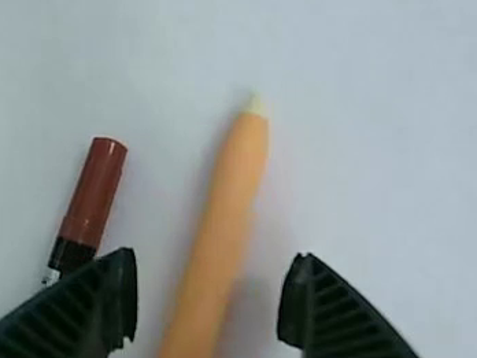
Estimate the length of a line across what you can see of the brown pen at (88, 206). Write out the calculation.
True span ≈ 1.0 cm
Endpoints: (70, 200), (109, 213)
Apparent span = √((109 - 70)² + (213 - 200)²) = 41 px
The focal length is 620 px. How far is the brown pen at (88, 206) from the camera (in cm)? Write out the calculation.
Depth = focal length × true span / apparent span = 620 × 1.0 / 41 = 15.1 cm
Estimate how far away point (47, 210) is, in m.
0.166
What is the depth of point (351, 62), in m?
0.156
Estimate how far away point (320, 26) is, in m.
0.160
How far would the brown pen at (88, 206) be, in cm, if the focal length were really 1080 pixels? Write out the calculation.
Depth = focal length × true span / apparent span = 1080 × 1.0 / 41 = 26.3 cm
